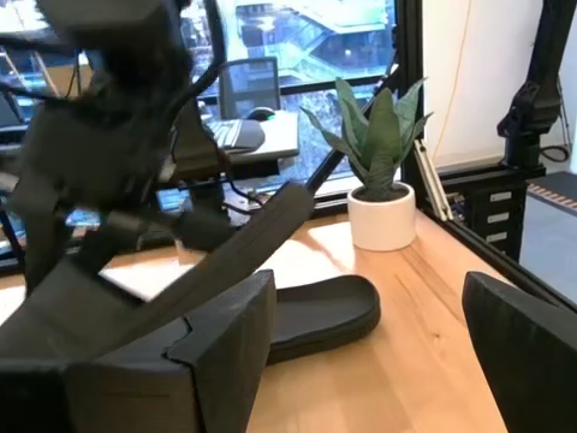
is the white pot seen at 382,221 more right than the gripper fingers Answer: yes
What is the projected distance from the fingertips to the white pot seen at 382,221 along the approach direction? No need to be exact. Answer: 16 inches
